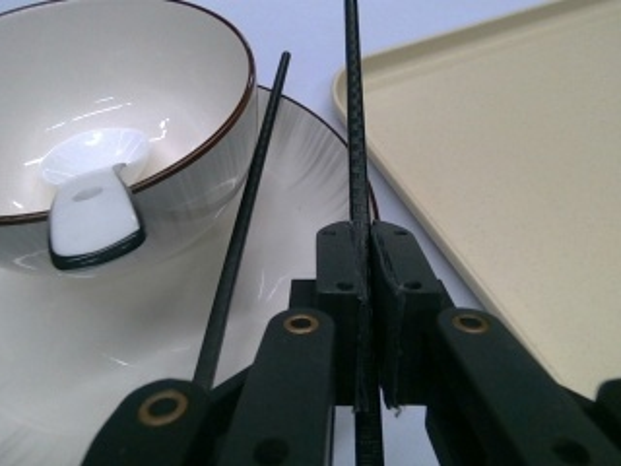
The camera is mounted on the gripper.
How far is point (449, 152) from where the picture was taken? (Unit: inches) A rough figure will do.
Its depth is about 8 in.
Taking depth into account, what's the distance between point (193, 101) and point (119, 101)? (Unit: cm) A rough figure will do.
Somewhere around 3 cm.
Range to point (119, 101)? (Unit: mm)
Somewhere near 181 mm.
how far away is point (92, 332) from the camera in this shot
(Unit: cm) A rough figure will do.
The depth is 16 cm.
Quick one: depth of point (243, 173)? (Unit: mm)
The camera is 147 mm from point (243, 173).
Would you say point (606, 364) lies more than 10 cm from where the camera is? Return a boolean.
true
